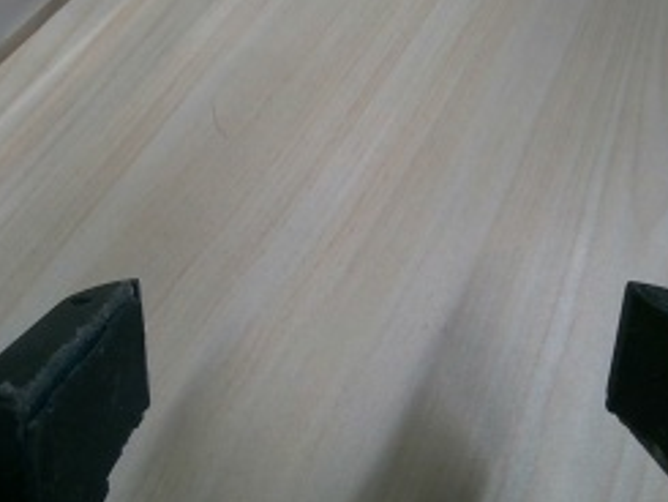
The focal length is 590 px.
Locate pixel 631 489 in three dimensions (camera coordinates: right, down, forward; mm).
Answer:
(64, 52, 126)

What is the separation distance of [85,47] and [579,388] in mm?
146

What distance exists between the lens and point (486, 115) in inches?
6.49

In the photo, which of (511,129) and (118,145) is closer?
(118,145)

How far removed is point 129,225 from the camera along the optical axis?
0.133 meters

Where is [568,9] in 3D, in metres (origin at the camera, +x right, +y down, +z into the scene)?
(0.074, -0.076, 0.190)

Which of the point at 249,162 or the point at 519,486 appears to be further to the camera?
the point at 249,162

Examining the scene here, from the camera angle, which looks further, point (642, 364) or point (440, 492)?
point (440, 492)

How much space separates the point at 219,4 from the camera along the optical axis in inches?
6.51

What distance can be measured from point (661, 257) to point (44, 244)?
0.493 ft

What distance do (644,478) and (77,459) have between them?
0.117 metres

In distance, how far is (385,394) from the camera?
12.7 centimetres

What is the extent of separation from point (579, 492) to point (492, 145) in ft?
0.289

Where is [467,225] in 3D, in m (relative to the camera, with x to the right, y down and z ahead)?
(0.033, -0.006, 0.149)

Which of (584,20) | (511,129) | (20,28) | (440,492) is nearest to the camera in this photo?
(440,492)

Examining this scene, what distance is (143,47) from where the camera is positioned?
15.4cm

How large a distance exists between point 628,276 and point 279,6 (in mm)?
119

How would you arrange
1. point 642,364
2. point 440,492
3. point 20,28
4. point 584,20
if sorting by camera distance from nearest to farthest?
point 642,364 < point 440,492 < point 20,28 < point 584,20

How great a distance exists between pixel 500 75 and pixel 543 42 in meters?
0.022

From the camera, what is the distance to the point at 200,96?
0.151m

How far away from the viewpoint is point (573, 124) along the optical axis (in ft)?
0.556

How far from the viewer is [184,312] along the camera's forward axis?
127 millimetres

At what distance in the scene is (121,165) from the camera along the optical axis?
139 mm
